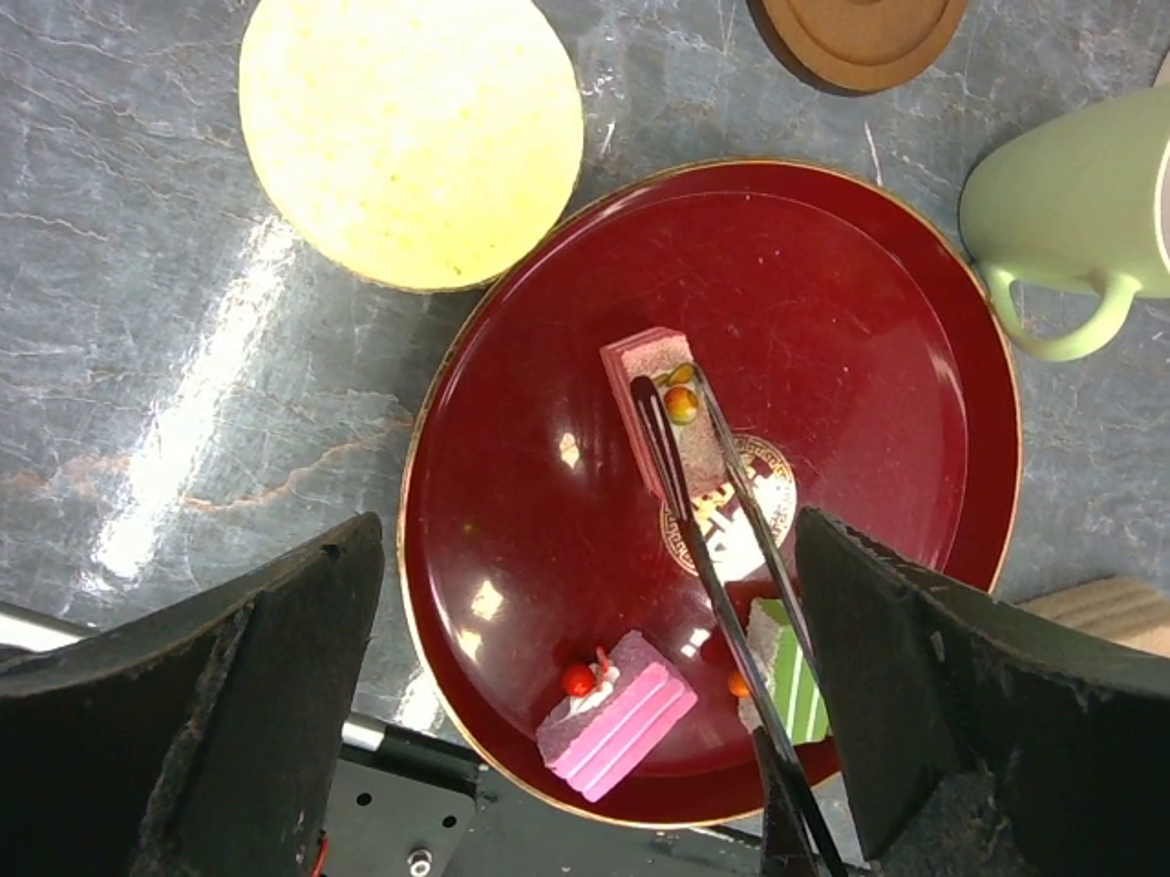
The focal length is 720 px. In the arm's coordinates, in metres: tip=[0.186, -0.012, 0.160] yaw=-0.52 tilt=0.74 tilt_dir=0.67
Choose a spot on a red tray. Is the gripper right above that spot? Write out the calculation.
Red tray: pixel (531, 549)
Spot straight below the gripper: (473, 425)
Error right in the image ≈ 0.022 m
Error up in the image ≈ -0.055 m
Image right, in the arm's axes = (cos(yaw), sin(yaw)) = (cos(-0.52), sin(-0.52)) = (0.868, -0.497)
Image up, in the arm's axes = (-sin(yaw), cos(yaw)) = (0.497, 0.868)
Move = error right × image right + error up × image up = 0.022 × (0.868, -0.497) + (-0.055) × (0.497, 0.868) = (-0.008, -0.059) m
New position = tip + move = (0.186, -0.012) + (-0.008, -0.059) = (0.178, -0.071) m
Distance to move = √((-0.008)² + (-0.059)²) = 0.060 m
Lined up (within 0.02 m)? 0.060 ≥ 0.02, so no
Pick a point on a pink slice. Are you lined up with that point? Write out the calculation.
Pink slice: pixel (620, 713)
Spot straight below the gripper: (473, 425)
Error right in the image ≈ 0.054 m
Error up in the image ≈ -0.125 m
Image right, in the arm's axes = (cos(yaw), sin(yaw)) = (cos(-0.52), sin(-0.52)) = (0.868, -0.497)
Image up, in the arm's axes = (-sin(yaw), cos(yaw)) = (0.497, 0.868)
Move = error right × image right + error up × image up = 0.054 × (0.868, -0.497) + (-0.125) × (0.497, 0.868) = (-0.015, -0.135) m
New position = tip + move = (0.186, -0.012) + (-0.015, -0.135) = (0.171, -0.147) m
Distance to move = √((-0.015)² + (-0.135)²) = 0.136 m
Lined up (within 0.02 m)? 0.136 ≥ 0.02, so no
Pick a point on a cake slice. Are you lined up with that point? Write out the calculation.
Cake slice: pixel (635, 366)
Spot straight below the gripper: (473, 425)
Error right in the image ≈ 0.057 m
Error up in the image ≈ 0.025 m
Image right, in the arm's axes = (cos(yaw), sin(yaw)) = (cos(-0.52), sin(-0.52)) = (0.868, -0.497)
Image up, in the arm's axes = (-sin(yaw), cos(yaw)) = (0.497, 0.868)
Move = error right × image right + error up × image up = 0.057 × (0.868, -0.497) + 0.025 × (0.497, 0.868) = (0.062, -0.007) m
New position = tip + move = (0.186, -0.012) + (0.062, -0.007) = (0.248, -0.019) m
Distance to move = √(0.062² + (-0.007)²) = 0.062 m
Lined up (within 0.02 m)? 0.062 ≥ 0.02, so no
